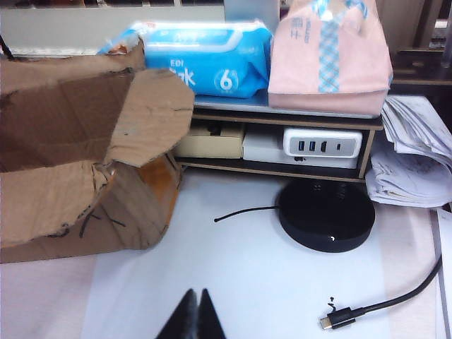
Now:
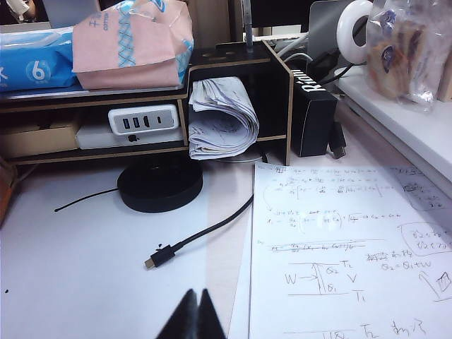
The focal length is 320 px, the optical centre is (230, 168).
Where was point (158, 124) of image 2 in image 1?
[335, 151]
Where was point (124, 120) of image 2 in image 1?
[300, 142]
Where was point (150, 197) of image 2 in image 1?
[318, 234]
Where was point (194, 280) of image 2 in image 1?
out of view
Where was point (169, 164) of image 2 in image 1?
[332, 192]
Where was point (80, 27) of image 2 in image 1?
[279, 37]
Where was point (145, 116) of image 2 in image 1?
[325, 142]
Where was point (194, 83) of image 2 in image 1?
hidden
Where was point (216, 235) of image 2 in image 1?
[397, 304]
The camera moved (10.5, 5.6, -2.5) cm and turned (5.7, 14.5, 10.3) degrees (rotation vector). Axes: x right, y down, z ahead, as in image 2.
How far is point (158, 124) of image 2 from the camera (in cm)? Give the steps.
In image 1: (335, 151)
Lens distortion: small
Without the rotation = (335, 151) rotated by (-5.7, -14.5, -10.3) degrees = (249, 172)
Shift in x = 249 − 158 = 91 px
Pixels from centre = 249 − 230 = 19 px
Depth = (focal length × move right − pixels from centre × move ahead) ÷ shift = (320 × 10.5 − 19 × (-2.5)) ÷ 91 = (3360 − (-47.5)) ÷ 91 = 3407.5 ÷ 91 = 37.4 cm
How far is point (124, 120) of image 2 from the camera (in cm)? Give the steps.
In image 1: (300, 142)
Lens distortion: small
Without the rotation = (300, 142) rotated by (-5.7, -14.5, -10.3) degrees = (215, 170)
Shift in x = 215 − 124 = 91 px
Pixels from centre = 215 − 230 = -15 px
Depth = (focal length × move right − pixels from centre × move ahead) ÷ shift = (320 × 10.5 − (-15) × (-2.5)) ÷ 91 = (3360 − 37.5) ÷ 91 = 3322.5 ÷ 91 = 36.5 cm
